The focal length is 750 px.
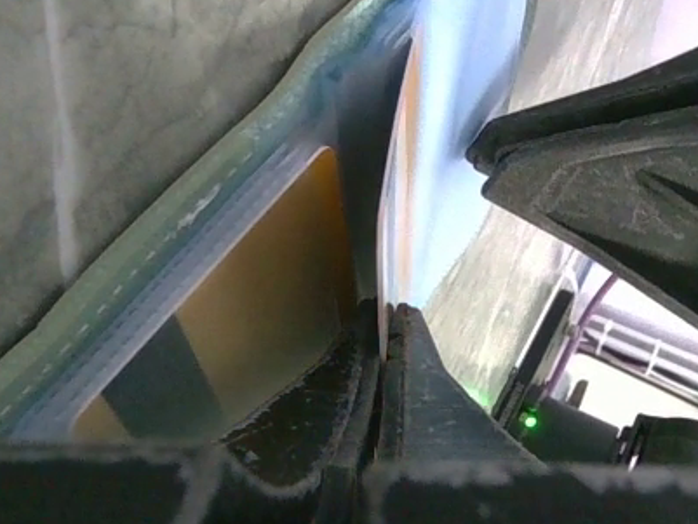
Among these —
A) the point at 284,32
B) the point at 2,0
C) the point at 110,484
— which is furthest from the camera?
the point at 284,32

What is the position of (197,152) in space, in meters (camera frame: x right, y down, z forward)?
(-0.020, -0.015, 0.104)

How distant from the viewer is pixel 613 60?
36.4 cm

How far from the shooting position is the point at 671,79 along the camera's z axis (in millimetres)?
178

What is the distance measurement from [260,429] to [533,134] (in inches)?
4.63

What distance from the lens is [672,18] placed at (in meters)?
0.50

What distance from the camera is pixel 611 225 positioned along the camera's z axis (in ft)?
0.59

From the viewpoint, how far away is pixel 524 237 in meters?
0.33

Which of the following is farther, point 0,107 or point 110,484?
point 0,107

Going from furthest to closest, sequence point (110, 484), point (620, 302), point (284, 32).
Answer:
point (620, 302) > point (284, 32) > point (110, 484)

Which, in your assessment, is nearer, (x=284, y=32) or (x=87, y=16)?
(x=87, y=16)

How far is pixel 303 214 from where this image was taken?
130 millimetres

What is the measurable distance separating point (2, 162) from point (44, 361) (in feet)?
0.08

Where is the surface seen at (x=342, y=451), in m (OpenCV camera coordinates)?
(-0.001, 0.019, 0.079)

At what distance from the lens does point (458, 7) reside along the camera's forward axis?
152 millimetres

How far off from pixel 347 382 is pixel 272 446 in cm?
2.2

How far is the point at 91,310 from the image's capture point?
0.09 metres

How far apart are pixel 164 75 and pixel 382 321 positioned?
5.5 centimetres

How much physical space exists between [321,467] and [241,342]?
0.184 feet

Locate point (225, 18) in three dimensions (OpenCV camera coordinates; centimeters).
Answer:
(-1.6, -3.2, 9.8)

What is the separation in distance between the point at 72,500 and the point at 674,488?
2.7 cm

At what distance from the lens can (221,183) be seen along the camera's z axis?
107mm

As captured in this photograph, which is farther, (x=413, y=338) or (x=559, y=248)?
(x=559, y=248)
